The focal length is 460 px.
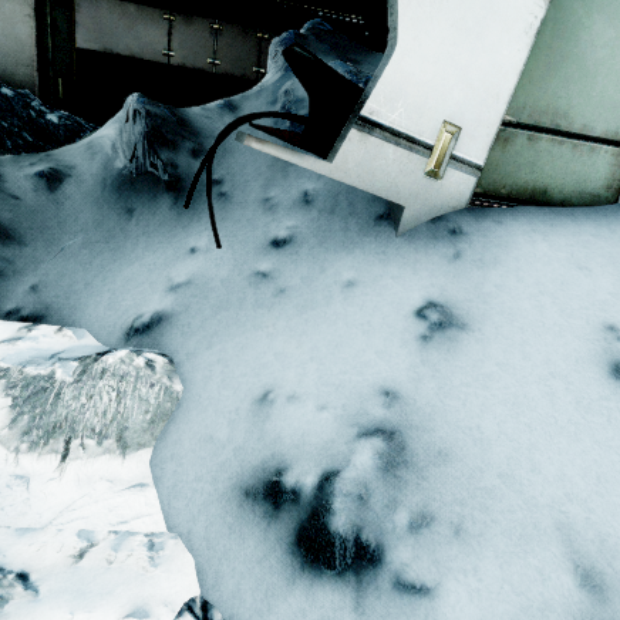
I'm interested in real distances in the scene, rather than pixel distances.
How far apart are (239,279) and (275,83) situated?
1963 mm

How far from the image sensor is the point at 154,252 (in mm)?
2902

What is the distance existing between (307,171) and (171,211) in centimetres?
96

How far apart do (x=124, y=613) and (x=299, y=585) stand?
487mm

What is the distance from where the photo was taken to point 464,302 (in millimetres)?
1972

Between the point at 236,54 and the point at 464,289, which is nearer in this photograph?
the point at 464,289

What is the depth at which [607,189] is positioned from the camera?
2354 millimetres

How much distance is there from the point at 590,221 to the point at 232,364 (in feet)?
6.49

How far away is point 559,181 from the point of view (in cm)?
233

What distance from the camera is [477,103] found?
2158 mm

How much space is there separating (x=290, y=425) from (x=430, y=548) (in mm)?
638

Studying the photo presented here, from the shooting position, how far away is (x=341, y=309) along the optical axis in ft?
6.92

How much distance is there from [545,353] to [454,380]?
376mm

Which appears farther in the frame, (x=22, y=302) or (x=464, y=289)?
(x=22, y=302)

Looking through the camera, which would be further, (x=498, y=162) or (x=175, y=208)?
(x=175, y=208)

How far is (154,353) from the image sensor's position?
221 cm

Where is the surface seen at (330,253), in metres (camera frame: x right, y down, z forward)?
(0.12, -0.29, 2.38)

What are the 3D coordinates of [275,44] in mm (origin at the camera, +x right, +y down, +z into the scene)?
(-280, -2226, 3851)

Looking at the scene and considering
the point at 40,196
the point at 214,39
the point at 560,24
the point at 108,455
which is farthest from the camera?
the point at 214,39

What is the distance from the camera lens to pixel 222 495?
1615mm

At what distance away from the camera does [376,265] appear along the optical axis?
2.24 m

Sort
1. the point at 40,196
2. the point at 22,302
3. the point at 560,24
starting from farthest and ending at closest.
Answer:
the point at 40,196 → the point at 22,302 → the point at 560,24

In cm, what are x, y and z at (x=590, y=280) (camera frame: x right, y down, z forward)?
(127, -13, 195)
